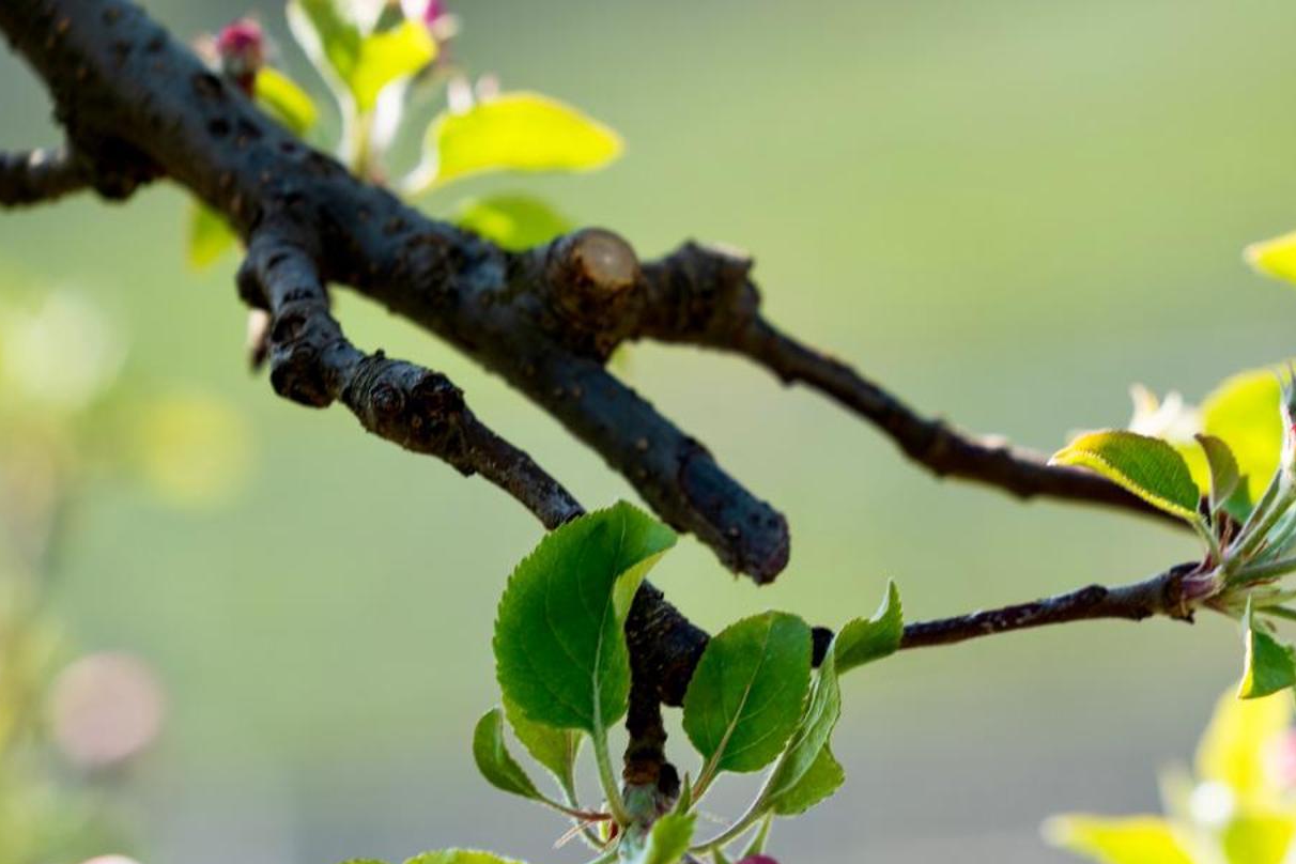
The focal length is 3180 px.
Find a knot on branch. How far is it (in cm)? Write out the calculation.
Location: (591, 288)
Edge pixels: (583, 230), (604, 356)
Size in pixels = √((604 − 583)² + (356 − 230)²) = 128 px
Actual size ≈ 1.4 cm
Distance = focal length × actual size ÷ size in pixels = 3180 × 1.4 ÷ 128 = 34.8 cm
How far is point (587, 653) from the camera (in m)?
0.301
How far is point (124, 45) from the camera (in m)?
0.372
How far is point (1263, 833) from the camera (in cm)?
46.8
